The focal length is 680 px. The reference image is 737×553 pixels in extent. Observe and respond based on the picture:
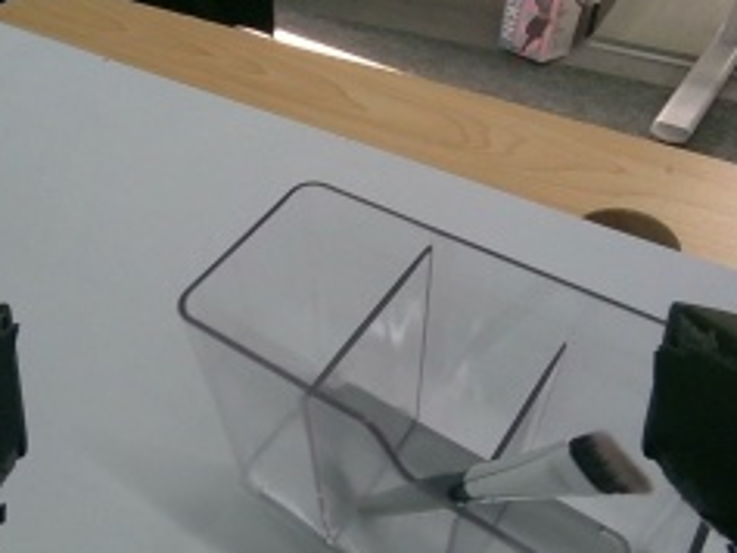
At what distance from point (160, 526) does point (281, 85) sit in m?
0.32

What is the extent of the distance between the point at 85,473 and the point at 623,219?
284mm

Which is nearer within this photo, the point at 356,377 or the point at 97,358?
the point at 356,377

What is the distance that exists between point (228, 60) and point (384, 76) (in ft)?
0.38

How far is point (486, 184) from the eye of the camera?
35.3cm

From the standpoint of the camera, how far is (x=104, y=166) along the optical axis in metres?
0.37

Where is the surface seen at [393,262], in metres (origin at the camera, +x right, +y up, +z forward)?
(0.007, 0.004, 0.203)

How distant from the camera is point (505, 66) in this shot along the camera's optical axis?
163.1 cm

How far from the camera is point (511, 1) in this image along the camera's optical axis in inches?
62.57

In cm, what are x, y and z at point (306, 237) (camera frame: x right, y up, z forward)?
(-2.0, 1.2, 20.7)

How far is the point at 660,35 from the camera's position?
1652 mm

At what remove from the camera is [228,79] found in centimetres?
46.7

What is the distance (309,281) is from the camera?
8.51 inches

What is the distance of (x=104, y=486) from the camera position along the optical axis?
0.799ft

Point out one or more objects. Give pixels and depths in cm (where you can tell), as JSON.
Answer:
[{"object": "small brush", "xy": [545, 473], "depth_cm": 13.1}, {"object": "clear plastic organiser", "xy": [296, 262]}]

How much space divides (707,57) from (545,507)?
155.1cm

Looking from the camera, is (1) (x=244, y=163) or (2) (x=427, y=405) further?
(1) (x=244, y=163)

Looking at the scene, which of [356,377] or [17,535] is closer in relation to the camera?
[356,377]
